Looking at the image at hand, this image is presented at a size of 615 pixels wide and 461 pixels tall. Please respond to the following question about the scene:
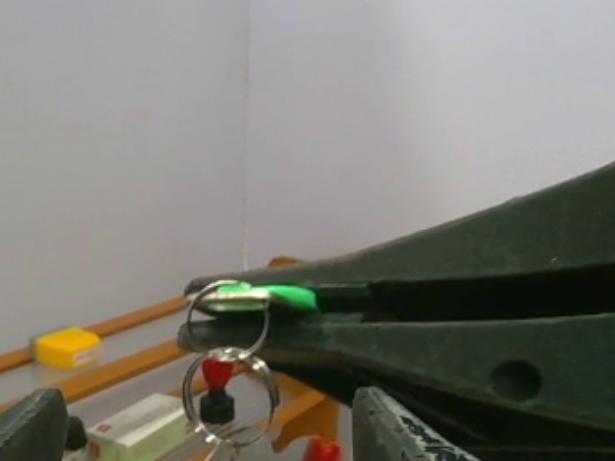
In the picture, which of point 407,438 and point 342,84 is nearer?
point 407,438

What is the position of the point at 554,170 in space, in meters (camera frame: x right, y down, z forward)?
(0.255, -0.061, 0.762)

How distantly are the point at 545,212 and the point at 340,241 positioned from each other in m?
0.773

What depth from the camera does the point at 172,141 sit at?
0.853 m

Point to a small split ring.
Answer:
(234,324)

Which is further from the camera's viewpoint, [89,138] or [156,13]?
[156,13]

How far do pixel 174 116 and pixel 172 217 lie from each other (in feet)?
0.403

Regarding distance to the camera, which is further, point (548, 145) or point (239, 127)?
point (239, 127)

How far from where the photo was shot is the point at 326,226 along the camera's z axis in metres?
0.921

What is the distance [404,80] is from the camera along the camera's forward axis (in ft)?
2.760

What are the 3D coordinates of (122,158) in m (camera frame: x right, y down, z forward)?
(-0.210, -0.081, 0.787)

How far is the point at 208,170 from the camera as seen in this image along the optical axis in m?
0.916

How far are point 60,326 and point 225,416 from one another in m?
0.639

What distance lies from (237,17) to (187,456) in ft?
1.821

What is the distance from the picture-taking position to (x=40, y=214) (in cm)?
70.4

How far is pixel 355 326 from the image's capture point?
0.148m

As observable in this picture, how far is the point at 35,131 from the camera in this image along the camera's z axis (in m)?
0.687

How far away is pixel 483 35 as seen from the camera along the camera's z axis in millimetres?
787
